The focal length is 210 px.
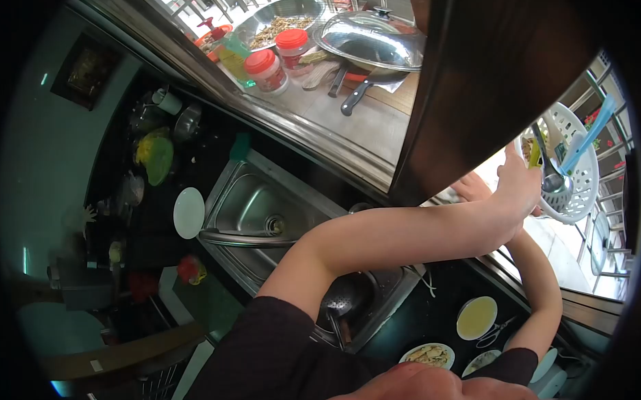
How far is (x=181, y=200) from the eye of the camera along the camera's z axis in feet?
2.635

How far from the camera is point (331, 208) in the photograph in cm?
67.1

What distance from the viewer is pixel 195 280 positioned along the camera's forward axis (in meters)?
1.361

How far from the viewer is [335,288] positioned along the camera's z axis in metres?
0.676

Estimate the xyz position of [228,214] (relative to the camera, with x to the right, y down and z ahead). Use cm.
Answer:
(-39.8, 6.0, 84.4)

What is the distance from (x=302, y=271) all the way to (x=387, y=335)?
1.722 feet

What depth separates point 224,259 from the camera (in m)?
0.752

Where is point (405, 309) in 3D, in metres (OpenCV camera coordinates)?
(0.263, 0.337, 0.548)

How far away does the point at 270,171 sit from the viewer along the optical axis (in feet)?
2.433

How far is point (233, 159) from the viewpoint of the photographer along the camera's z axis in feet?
2.596

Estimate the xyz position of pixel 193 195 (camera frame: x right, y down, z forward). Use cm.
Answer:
(-54.7, -2.1, 78.8)

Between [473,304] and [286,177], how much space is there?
2.439 ft

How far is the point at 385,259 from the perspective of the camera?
0.198 meters

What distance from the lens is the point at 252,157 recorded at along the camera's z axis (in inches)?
30.64

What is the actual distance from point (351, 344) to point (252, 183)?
741 millimetres
